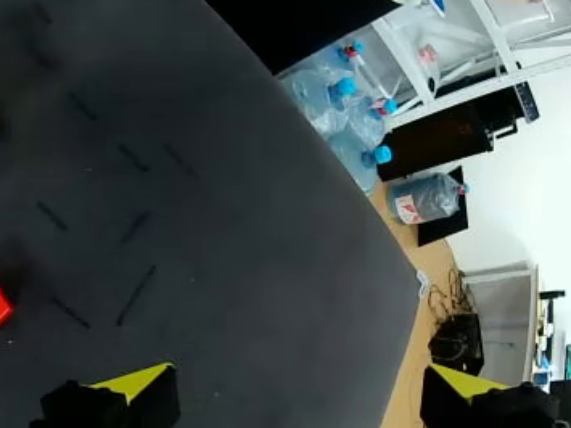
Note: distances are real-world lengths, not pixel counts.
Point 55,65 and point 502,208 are 2285 mm apart.
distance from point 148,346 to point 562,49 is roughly 1782 mm
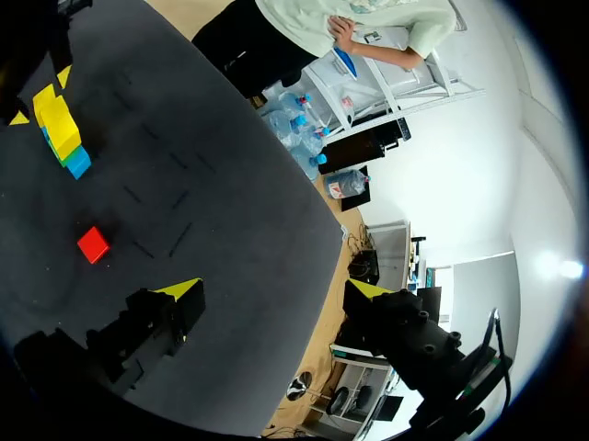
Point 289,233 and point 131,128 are 347 mm apart.
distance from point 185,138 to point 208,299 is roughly 249 mm
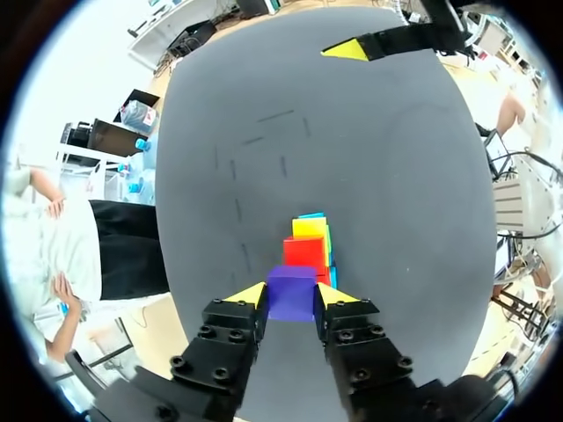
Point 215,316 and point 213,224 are 247 mm apart.
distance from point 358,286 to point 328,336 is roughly 199 mm
